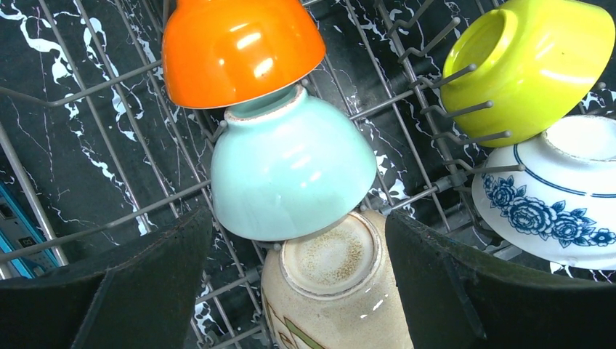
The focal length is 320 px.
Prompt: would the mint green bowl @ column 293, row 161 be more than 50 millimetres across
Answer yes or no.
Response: yes

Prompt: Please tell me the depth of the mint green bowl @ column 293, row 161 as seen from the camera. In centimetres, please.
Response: 18.0 centimetres, roughly.

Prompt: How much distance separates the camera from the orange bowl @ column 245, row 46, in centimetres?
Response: Looks like 17.9 centimetres.

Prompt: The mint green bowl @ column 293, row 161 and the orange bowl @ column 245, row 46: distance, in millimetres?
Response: I get 71 millimetres.

